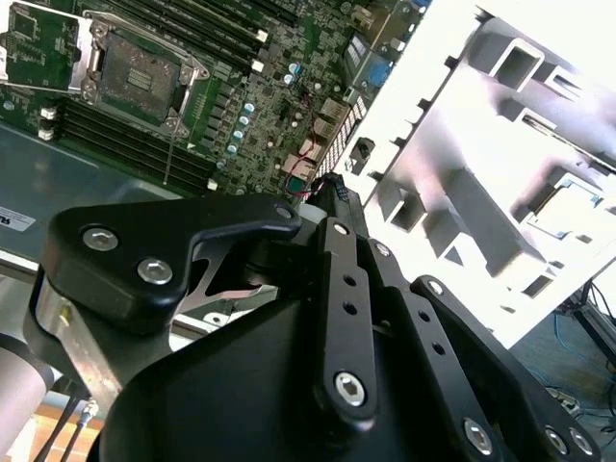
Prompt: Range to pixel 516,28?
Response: about 12 in

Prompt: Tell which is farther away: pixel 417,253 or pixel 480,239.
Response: pixel 417,253

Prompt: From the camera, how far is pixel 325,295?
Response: about 3 in

